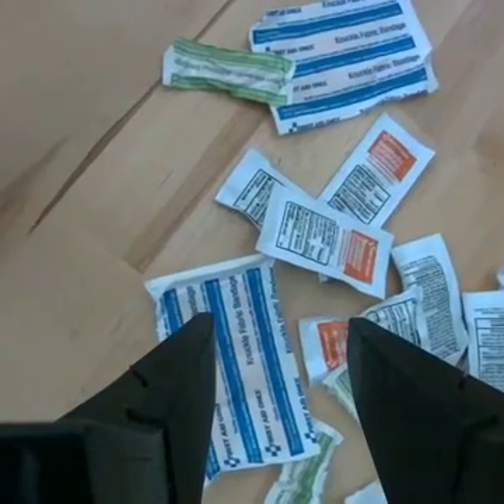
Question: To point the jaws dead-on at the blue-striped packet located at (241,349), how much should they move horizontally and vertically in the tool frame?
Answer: 12 mm left, 44 mm down.

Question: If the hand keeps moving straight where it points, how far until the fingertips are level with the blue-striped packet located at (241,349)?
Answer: 66 mm forward.

